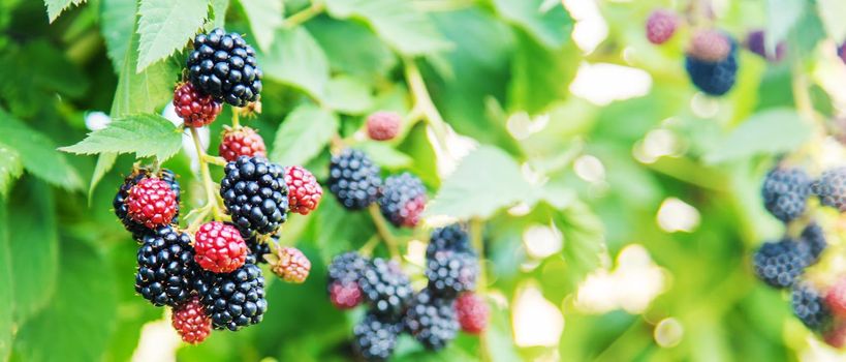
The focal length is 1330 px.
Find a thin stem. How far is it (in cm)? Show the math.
Pixel: (206, 177)
Endpoints: (192, 127), (217, 219)
Apparent span = √((217 − 192)² + (219 − 127)²) = 95 px
True span ≈ 2.7 cm
Depth = focal length × true span ÷ apparent span = 1330 × 2.7 ÷ 95 = 37.8 cm
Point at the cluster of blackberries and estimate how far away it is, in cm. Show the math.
Pixel: (709, 52)
Endpoints: (646, 29), (779, 60)
Apparent span = √((779 − 646)² + (60 − 29)²) = 137 px
True span ≈ 5.7 cm
Depth = focal length × true span ÷ apparent span = 1330 × 5.7 ÷ 137 = 55.3 cm
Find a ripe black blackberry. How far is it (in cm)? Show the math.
Pixel: (225, 67)
Endpoints: (195, 37), (256, 99)
Apparent span = √((256 − 195)² + (99 − 37)²) = 87 px
True span ≈ 2.5 cm
Depth = focal length × true span ÷ apparent span = 1330 × 2.5 ÷ 87 = 38.2 cm
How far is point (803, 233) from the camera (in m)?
0.514
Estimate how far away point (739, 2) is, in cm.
61.8
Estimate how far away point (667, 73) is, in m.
0.644
